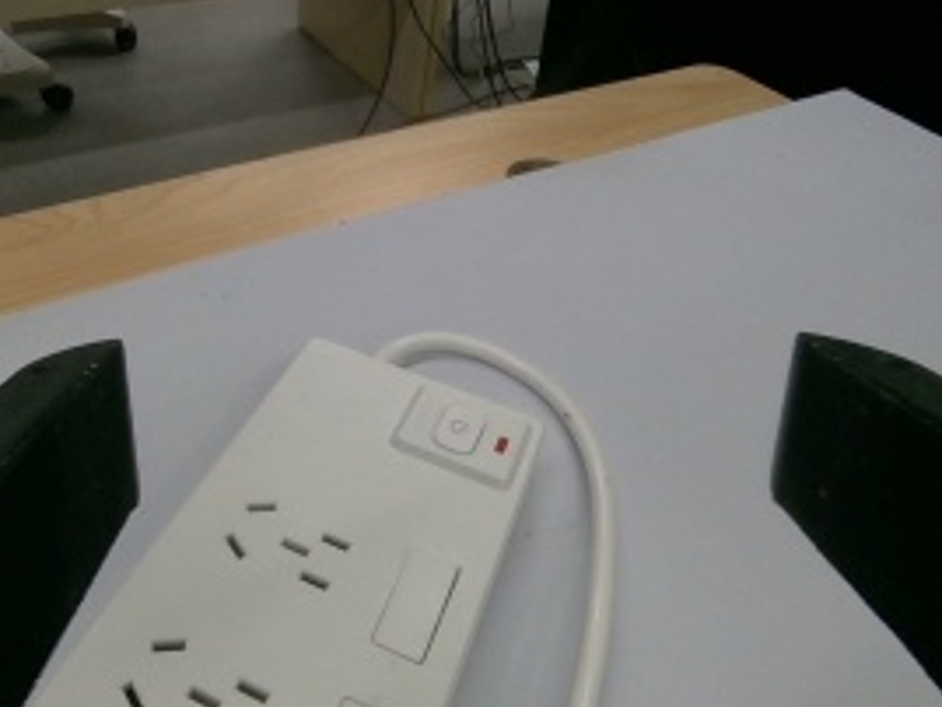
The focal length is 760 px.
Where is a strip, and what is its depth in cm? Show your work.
Location: (330, 554)
Endpoints: (157, 540), (467, 652)
Size in the image = √((467 − 157)² + (652 − 540)²) = 330 px
Physical size ≈ 8.5 cm
Distance from the camera = focal length × physical size ÷ size in the image = 760 × 8.5 ÷ 330 = 19.6 cm
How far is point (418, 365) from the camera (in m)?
0.292
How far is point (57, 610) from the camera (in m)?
0.079
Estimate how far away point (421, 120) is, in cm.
167.1
